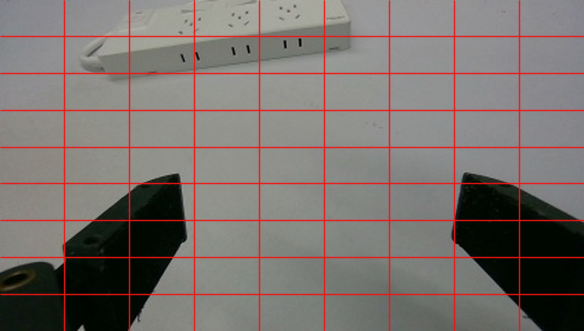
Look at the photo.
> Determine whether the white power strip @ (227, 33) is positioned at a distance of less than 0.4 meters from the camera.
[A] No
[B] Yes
[B] Yes
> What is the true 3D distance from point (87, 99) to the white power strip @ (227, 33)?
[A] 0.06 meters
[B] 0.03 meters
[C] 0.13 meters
[C] 0.13 meters
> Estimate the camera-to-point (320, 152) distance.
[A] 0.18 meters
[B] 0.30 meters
[A] 0.18 meters
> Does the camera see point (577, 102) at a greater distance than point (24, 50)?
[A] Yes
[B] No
[B] No
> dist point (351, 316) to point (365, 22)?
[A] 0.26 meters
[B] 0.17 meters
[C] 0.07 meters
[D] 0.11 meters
[A] 0.26 meters
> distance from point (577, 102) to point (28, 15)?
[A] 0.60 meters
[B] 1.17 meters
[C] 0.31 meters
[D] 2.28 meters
[A] 0.60 meters
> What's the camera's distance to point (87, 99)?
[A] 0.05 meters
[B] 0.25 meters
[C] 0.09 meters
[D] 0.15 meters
[B] 0.25 meters
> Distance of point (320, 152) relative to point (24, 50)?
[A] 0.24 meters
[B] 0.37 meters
[B] 0.37 meters
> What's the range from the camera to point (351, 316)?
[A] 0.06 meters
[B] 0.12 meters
[B] 0.12 meters
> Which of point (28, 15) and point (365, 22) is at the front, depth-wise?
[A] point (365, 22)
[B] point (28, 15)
[A] point (365, 22)
